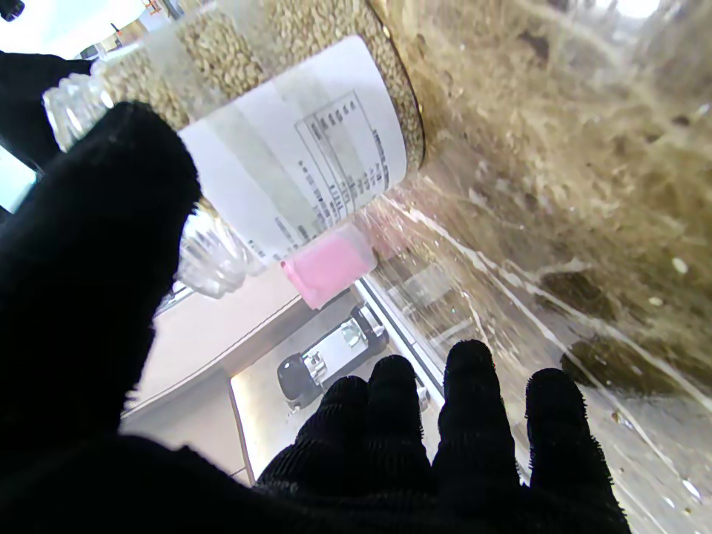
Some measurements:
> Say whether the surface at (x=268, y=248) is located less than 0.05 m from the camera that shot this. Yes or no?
No.
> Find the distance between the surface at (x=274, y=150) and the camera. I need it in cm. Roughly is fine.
I'd say 11 cm.
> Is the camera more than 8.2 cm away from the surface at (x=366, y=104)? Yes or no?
Yes.
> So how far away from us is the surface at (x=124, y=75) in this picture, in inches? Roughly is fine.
The camera is 4 in from the surface at (x=124, y=75).
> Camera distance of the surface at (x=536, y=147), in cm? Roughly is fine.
The camera is 9 cm from the surface at (x=536, y=147).
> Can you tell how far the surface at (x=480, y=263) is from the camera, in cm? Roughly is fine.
Around 16 cm.
